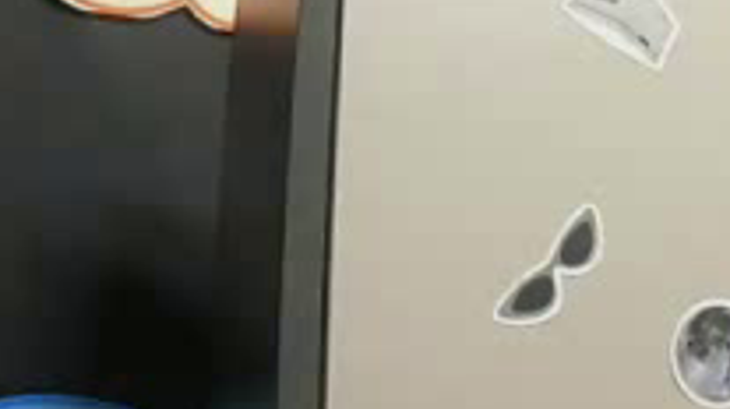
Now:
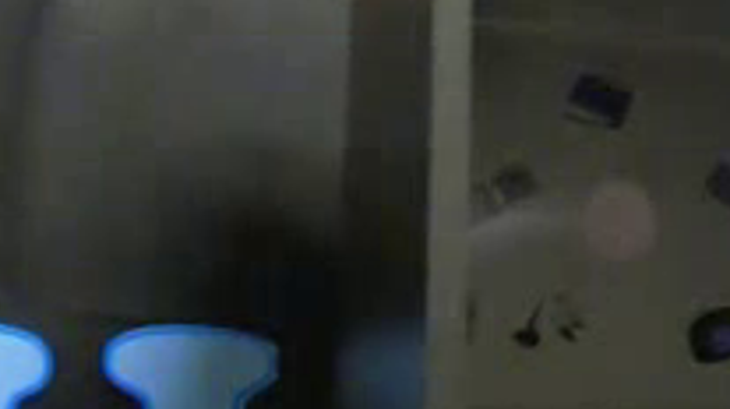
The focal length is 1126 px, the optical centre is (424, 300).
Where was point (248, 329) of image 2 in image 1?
[117, 400]
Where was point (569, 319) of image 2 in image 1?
hidden
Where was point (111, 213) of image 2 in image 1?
out of view
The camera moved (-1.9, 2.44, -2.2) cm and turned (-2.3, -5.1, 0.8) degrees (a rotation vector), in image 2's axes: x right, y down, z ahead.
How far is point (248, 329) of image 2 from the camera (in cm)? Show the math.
Same point in image 1: (117, 400)
Lens distortion: too large to triangulate
Estimated depth ≈ 82.1 cm
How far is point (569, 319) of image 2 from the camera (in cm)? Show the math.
Same point in image 1: hidden, so can't triangulate
Estimated depth ≈ 74.6 cm
